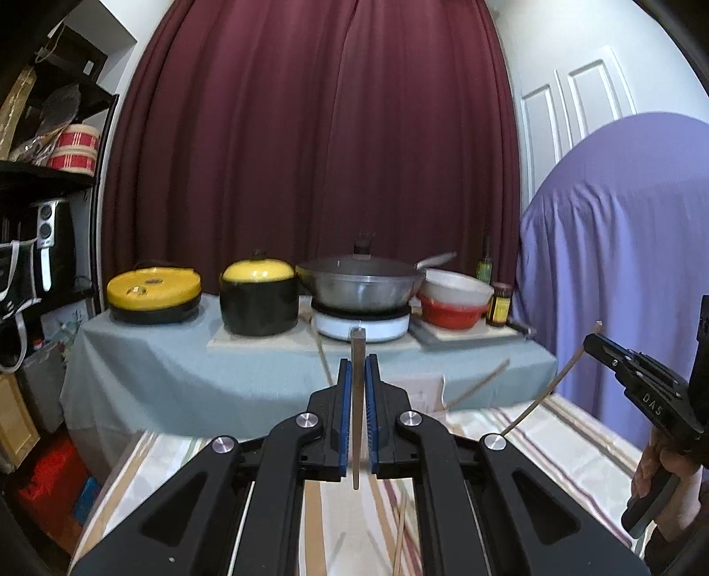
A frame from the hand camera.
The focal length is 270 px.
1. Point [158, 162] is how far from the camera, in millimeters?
The camera is 753 millimeters from point [158, 162].
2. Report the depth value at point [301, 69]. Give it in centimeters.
Around 77.8 centimeters.
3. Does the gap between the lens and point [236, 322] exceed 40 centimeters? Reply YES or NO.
YES
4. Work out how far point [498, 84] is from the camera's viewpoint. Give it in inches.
It's 30.5 inches away.
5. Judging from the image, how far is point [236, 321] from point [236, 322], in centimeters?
Roughly 0.5 centimeters in a straight line.
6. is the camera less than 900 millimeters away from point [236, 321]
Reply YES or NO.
YES
